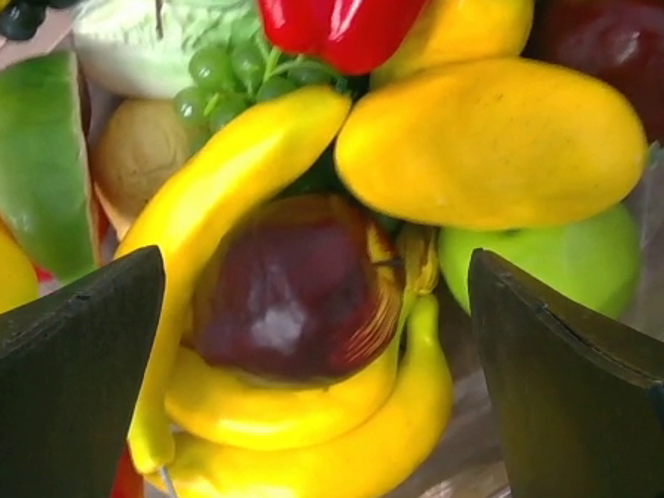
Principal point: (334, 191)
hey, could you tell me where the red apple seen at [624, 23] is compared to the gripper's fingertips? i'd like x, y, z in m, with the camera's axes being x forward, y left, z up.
(0.048, -0.104, 0.076)
